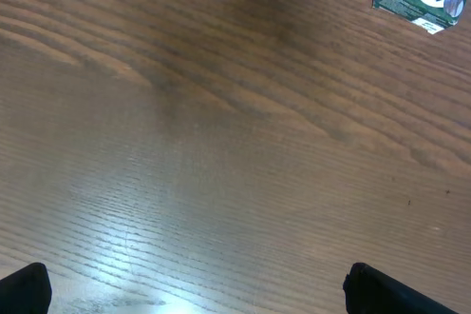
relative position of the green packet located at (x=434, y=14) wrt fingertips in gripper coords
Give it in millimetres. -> right 195, up 78, forward 208
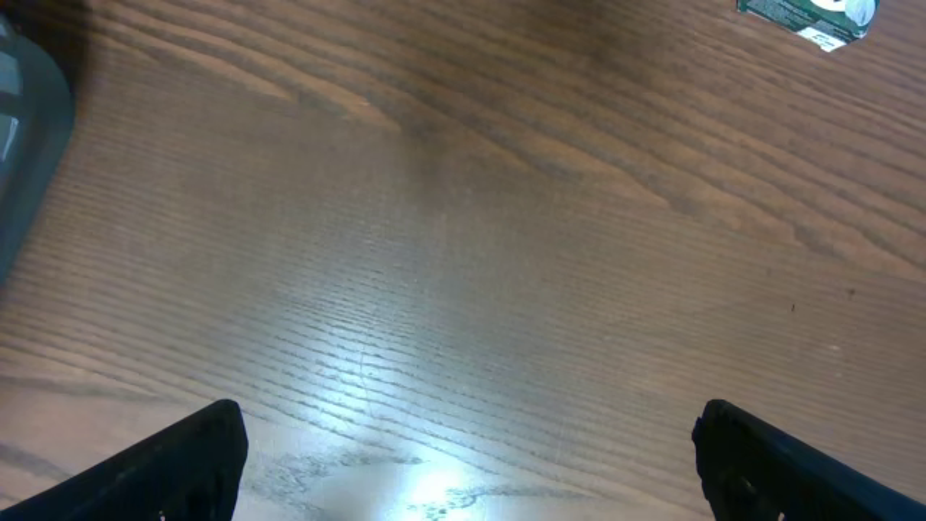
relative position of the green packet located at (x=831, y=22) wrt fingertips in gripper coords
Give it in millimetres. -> right 195, up 78, forward 209
